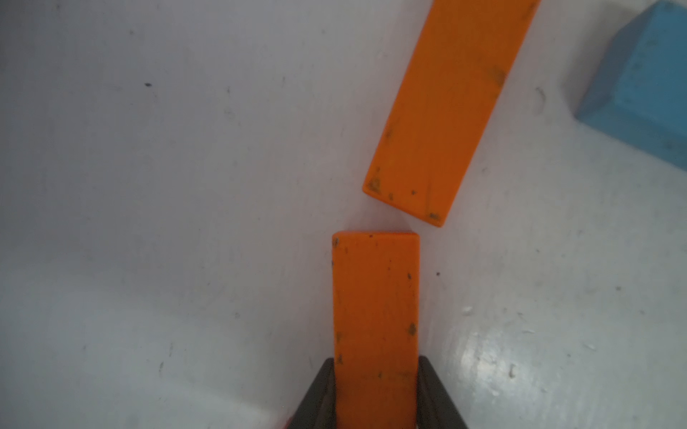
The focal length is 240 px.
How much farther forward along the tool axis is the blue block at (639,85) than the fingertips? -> 0.6in
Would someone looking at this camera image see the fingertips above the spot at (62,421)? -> yep
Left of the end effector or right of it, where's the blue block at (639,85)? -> right
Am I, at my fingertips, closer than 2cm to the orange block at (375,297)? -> nope
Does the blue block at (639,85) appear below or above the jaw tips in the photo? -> above
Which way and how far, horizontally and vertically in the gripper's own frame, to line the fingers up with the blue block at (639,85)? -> right: 3.0in, then up: 3.6in
